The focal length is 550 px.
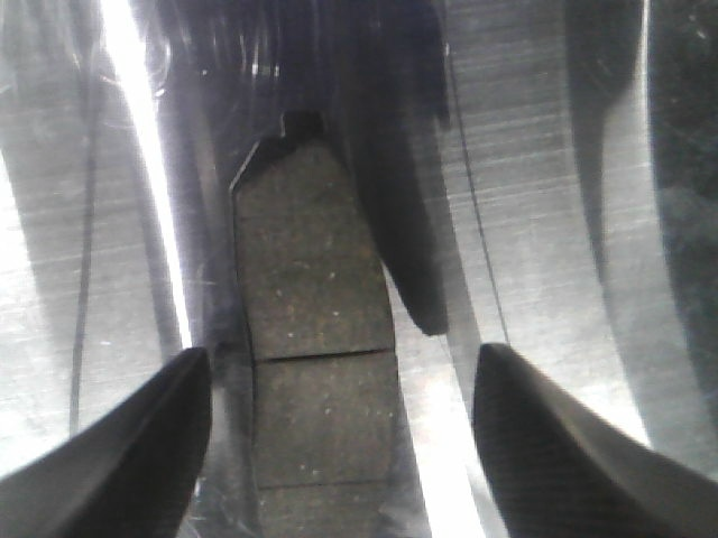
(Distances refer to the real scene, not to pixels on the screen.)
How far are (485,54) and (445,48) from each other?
1.1 centimetres

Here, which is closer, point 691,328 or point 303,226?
point 303,226

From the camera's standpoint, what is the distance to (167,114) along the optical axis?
0.138m

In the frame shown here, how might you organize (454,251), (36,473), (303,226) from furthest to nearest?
(454,251) → (303,226) → (36,473)

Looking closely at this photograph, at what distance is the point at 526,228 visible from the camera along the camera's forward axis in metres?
0.149

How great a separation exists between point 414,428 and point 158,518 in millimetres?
81

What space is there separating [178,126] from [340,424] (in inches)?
3.28

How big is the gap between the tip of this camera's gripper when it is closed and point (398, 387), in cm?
2.1

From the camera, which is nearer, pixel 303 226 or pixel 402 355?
pixel 303 226

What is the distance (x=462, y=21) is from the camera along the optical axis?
5.58 inches

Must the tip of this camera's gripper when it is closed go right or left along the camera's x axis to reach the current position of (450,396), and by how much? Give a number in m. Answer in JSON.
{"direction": "right", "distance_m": 0.028}

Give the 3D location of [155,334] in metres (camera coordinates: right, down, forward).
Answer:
(-0.049, 0.023, 0.143)

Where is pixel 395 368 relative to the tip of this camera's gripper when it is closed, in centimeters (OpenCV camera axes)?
(1.2, 0.0, 1.4)

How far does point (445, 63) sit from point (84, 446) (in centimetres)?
11.7

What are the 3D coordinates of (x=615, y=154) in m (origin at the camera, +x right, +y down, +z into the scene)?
(0.072, -0.024, 0.149)

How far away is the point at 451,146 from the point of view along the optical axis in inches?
5.71

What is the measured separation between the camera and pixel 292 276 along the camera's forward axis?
0.129 meters

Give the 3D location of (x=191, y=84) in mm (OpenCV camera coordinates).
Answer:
(-38, -40, 138)

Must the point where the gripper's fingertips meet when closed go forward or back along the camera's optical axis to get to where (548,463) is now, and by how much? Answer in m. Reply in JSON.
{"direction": "back", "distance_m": 0.033}

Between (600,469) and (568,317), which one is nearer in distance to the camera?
(600,469)

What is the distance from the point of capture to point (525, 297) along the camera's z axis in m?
0.150

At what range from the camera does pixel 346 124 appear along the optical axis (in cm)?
14.1

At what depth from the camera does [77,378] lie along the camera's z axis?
142 millimetres

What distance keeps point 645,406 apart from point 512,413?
7.9 cm

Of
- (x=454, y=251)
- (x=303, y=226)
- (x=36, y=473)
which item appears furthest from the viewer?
(x=454, y=251)

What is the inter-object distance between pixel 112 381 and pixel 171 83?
77mm

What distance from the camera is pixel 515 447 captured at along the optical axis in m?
0.100
